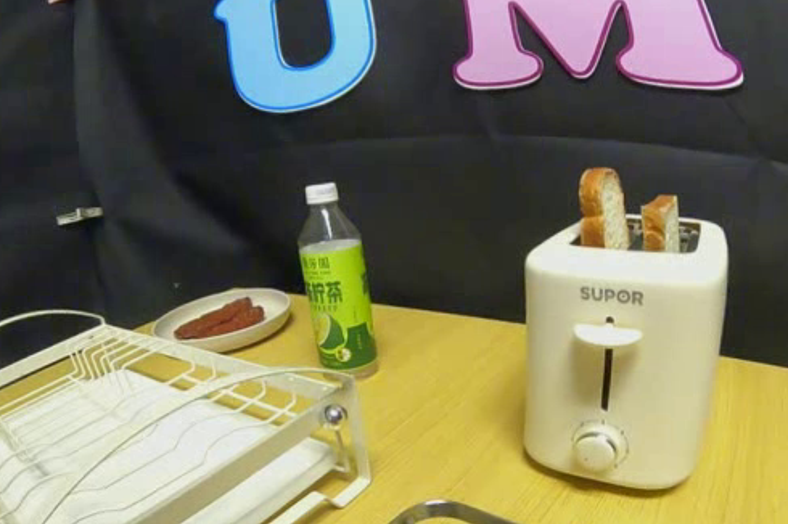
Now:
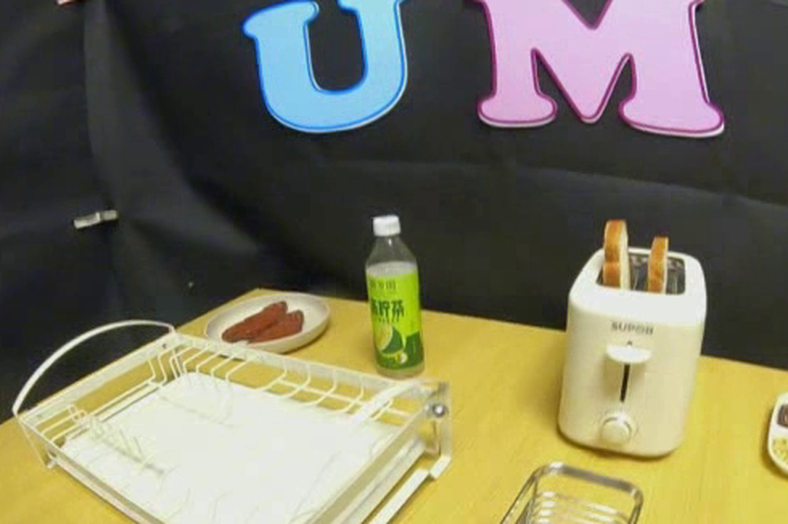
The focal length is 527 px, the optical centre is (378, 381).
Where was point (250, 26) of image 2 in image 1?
[220, 9]
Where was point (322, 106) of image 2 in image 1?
[291, 84]
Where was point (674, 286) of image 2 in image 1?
[681, 248]
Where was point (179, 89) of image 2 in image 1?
[159, 80]
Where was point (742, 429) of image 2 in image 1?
[783, 454]
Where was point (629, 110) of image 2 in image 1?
[627, 62]
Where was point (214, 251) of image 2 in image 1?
[198, 249]
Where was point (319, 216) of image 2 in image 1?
[294, 206]
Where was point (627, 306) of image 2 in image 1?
[606, 267]
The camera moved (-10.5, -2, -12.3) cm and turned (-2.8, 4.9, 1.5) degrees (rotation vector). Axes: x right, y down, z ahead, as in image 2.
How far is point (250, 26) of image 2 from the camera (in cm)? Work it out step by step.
Same point in image 1: (220, 9)
Lens distortion: too large to triangulate
Depth by eye ≈ 70.6 cm
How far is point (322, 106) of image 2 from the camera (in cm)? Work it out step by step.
Same point in image 1: (291, 84)
Lens distortion: too large to triangulate
Depth by eye ≈ 74.9 cm
